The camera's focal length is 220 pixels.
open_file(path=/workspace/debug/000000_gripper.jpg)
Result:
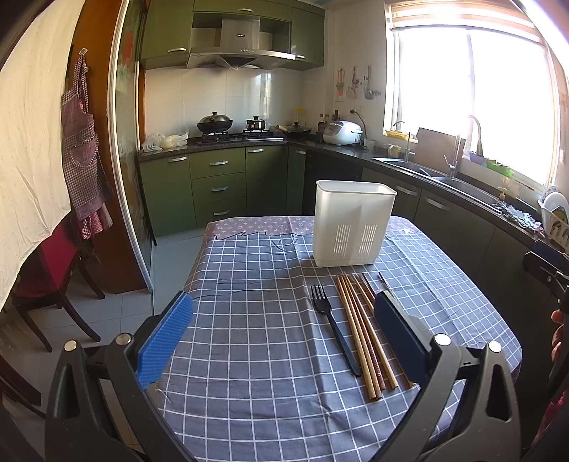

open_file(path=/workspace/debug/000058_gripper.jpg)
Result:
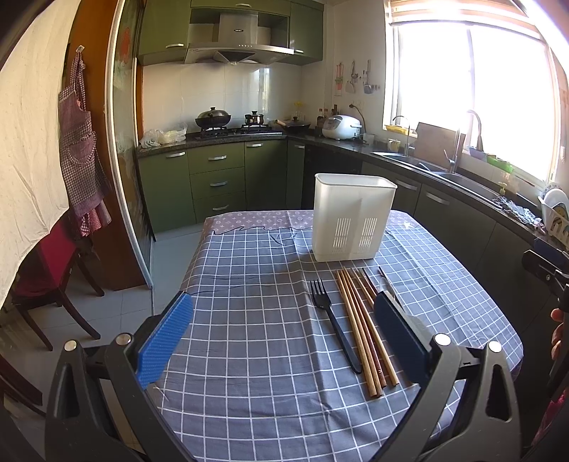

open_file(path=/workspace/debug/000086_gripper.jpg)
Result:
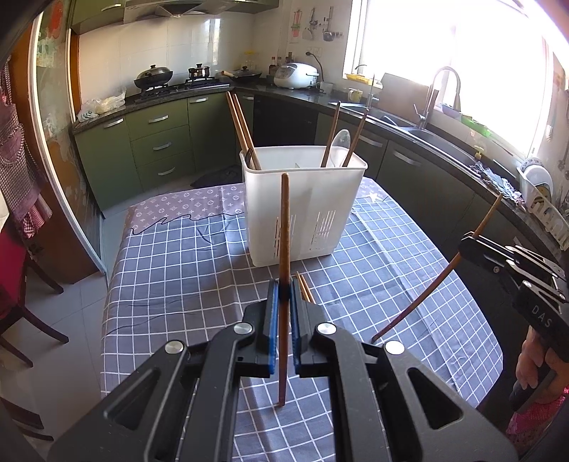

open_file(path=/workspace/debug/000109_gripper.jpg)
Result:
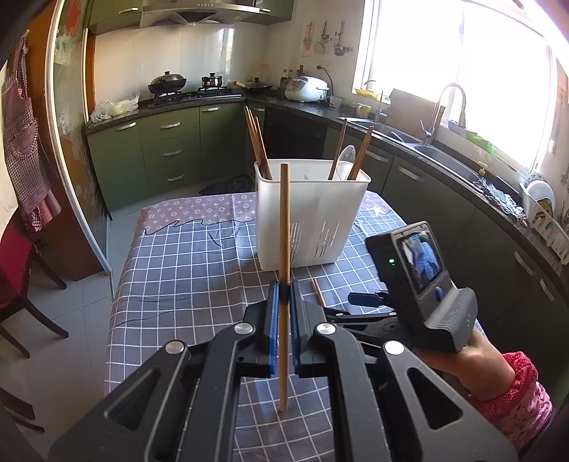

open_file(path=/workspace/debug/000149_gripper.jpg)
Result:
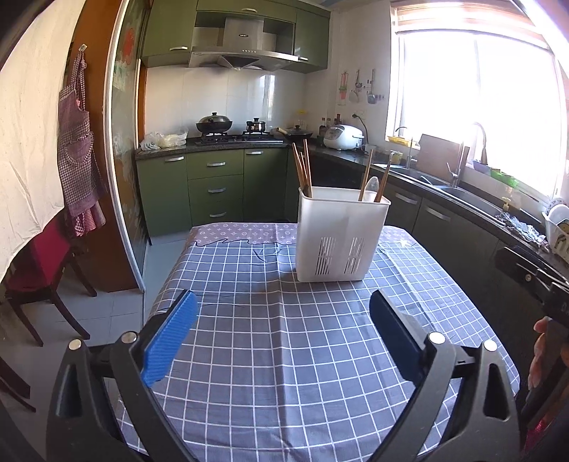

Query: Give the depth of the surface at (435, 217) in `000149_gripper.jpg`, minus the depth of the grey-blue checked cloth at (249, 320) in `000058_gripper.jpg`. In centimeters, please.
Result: 47cm.
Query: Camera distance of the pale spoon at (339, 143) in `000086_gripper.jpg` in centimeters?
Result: 26cm.
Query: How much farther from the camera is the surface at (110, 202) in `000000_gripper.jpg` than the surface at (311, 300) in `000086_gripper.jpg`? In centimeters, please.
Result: 63cm.
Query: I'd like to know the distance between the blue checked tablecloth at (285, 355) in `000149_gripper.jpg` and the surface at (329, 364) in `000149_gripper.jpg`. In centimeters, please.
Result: 6cm.
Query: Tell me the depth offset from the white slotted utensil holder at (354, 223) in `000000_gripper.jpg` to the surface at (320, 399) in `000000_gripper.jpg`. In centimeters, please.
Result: -18cm.
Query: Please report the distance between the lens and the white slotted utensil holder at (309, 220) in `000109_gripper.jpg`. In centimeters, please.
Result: 28cm.
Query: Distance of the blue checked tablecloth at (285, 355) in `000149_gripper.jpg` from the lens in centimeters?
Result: 25cm.
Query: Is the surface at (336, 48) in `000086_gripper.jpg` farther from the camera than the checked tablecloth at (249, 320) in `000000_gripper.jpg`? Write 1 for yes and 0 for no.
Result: 1
